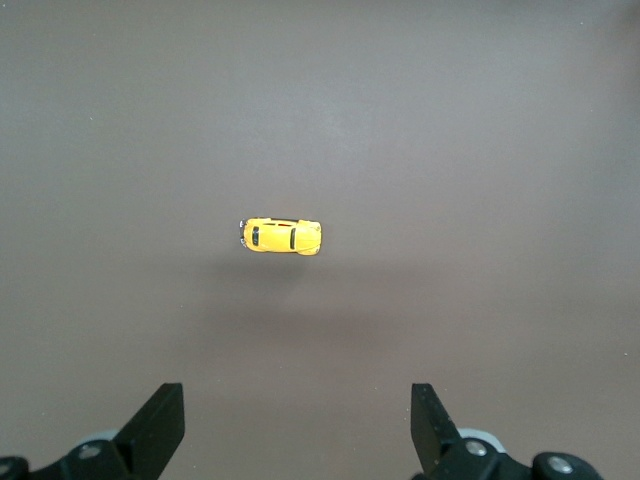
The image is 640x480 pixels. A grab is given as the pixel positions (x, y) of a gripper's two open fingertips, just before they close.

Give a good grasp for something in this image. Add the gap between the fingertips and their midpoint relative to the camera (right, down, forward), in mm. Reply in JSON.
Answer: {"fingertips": [[281, 256], [283, 212]], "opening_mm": 62, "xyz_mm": [-56, -14, 544]}

